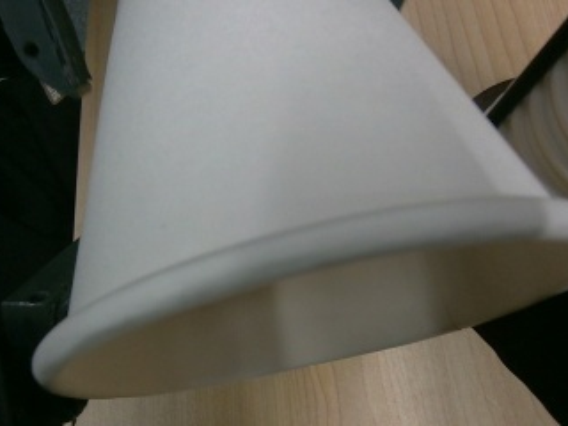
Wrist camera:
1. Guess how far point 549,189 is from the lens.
14.3 centimeters
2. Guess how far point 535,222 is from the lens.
4.3 centimeters
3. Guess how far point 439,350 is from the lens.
17.9 centimeters
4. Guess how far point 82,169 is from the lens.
20.2 centimeters
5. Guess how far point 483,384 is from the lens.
17.5 centimeters
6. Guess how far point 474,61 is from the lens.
22.4 centimeters
